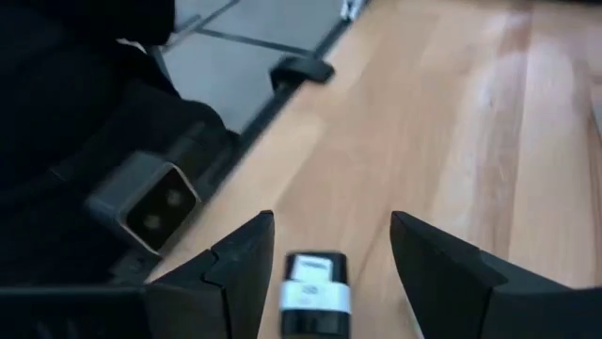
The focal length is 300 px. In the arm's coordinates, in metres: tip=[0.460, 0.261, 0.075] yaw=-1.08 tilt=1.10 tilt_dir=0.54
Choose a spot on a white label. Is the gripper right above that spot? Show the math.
White label: at (304, 296)
Spot straight below the gripper: (334, 273)
Offset right in the picture ≈ -0.014 m
Offset up in the picture ≈ -0.009 m
Picture right, in the arm's axes = (cos(yaw), sin(yaw)) = (cos(-1.08), sin(-1.08)) = (0.471, -0.882)
Picture up, in the arm's axes = (-sin(yaw), cos(yaw)) = (0.882, 0.471)
Move = offset right * picture right + offset up * picture up = -0.014 * (0.471, -0.882) + (-0.009) * (0.882, 0.471) = (-0.015, 0.008) m
New position = tip + move = (0.460, 0.261) + (-0.015, 0.008) = (0.445, 0.269) m
Length of the move = sqrt((-0.015)^2 + 0.008^2) = 0.017 m
Lined up (within 0.02 m)? 0.017 < 0.02, so yes
